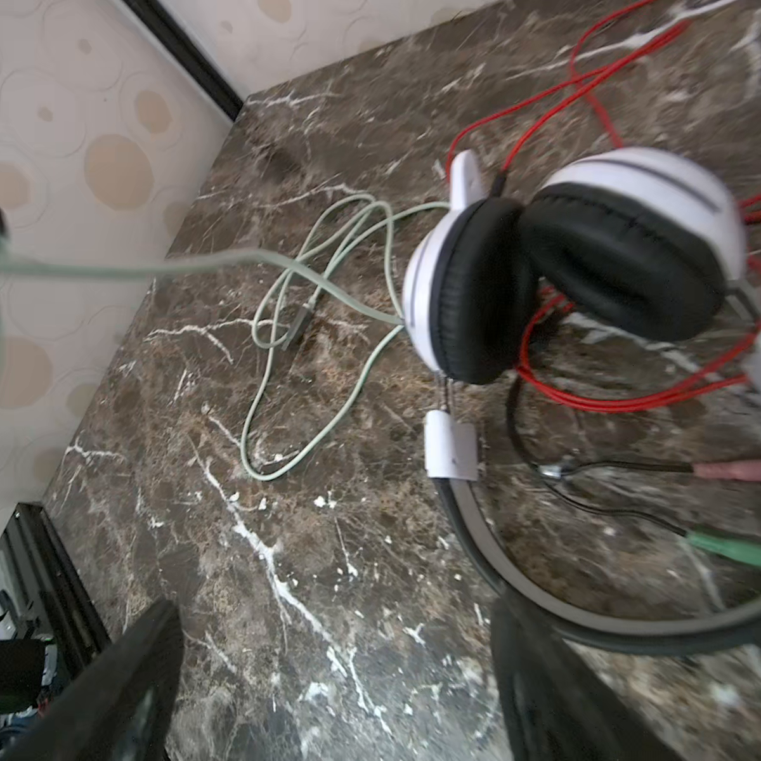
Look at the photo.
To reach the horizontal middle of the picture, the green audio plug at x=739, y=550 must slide left.
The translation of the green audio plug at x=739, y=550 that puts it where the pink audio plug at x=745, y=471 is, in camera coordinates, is 11mm right, 30mm up and 9mm forward.
